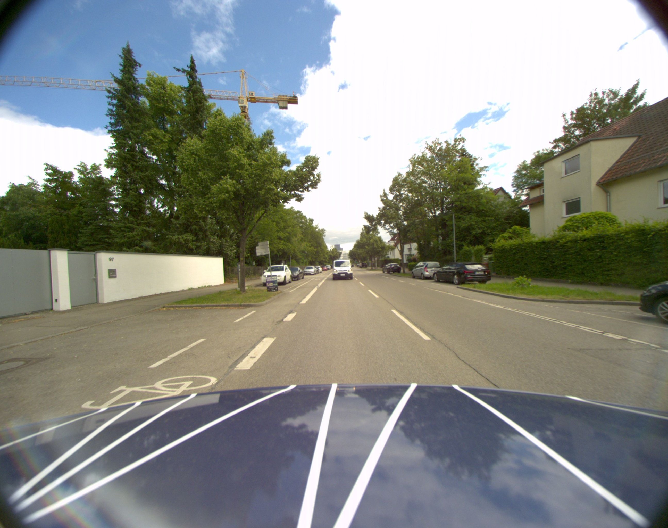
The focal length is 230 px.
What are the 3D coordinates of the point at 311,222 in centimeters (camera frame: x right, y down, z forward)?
(-628, -1181, 6273)

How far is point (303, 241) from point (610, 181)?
5214cm

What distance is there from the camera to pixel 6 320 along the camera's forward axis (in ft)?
23.7

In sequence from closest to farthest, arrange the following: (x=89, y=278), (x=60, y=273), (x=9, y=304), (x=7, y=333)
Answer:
(x=7, y=333), (x=9, y=304), (x=60, y=273), (x=89, y=278)

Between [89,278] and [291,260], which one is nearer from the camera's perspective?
[89,278]

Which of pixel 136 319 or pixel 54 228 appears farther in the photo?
pixel 54 228

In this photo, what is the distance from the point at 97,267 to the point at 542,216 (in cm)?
2859

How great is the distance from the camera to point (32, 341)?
5.63m

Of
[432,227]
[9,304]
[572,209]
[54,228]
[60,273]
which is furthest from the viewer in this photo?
[432,227]

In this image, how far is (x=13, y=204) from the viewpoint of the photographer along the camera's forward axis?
18.0 metres

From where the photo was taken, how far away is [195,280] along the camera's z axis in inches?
643

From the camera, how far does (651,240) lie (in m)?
8.99

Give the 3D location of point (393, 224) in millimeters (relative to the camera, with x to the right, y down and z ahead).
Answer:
(6352, -4624, 25792)

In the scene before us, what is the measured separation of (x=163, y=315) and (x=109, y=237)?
54.3 feet

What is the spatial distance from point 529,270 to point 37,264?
23466 mm

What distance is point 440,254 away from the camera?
1077 inches

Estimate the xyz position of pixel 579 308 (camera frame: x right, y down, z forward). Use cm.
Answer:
(779, 134, 746)

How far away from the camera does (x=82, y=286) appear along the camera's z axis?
930cm

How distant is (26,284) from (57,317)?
133 centimetres

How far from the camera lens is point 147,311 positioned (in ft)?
28.9

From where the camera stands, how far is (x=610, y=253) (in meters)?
10.3

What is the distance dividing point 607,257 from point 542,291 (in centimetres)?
396

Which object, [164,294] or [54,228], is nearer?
[164,294]
